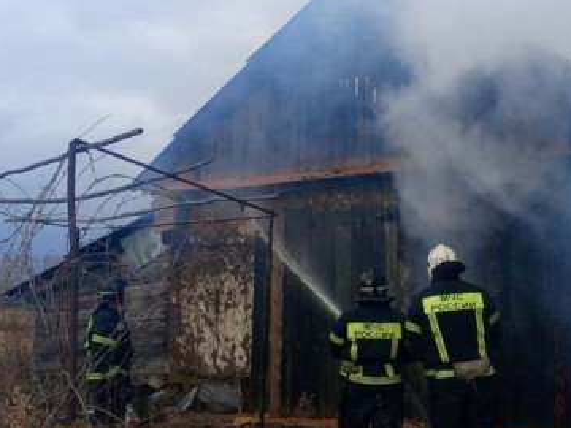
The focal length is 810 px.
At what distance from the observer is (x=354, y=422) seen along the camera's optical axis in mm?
6563

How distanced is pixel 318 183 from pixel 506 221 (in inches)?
84.2

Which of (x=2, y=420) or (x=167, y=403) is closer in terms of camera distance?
(x=2, y=420)

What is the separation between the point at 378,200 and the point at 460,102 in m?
1.34

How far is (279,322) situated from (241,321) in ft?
1.84

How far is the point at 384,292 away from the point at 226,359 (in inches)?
130

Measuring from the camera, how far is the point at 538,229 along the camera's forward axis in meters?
7.77

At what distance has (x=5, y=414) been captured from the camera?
4839 millimetres

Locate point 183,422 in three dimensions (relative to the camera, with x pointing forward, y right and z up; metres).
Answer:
(9.01, -1.13, -2.32)

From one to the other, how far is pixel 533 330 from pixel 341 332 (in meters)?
2.18

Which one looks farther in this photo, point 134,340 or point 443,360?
point 134,340

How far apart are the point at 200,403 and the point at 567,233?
462cm

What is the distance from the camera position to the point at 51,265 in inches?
401

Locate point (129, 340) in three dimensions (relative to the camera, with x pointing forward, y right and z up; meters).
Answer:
(9.11, -1.75, -1.42)

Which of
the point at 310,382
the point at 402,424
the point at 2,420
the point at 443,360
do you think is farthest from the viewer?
the point at 310,382

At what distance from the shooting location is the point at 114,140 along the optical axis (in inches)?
208

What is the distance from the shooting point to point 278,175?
9.26 metres

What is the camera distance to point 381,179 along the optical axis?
28.0 ft

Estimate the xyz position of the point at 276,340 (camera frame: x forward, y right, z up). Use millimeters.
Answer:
(9071, -94, -1418)

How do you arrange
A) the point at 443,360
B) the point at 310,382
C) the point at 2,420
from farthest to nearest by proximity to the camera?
the point at 310,382 > the point at 443,360 > the point at 2,420

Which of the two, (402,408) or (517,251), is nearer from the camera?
(402,408)

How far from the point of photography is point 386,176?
334 inches

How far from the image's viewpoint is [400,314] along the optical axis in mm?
6725
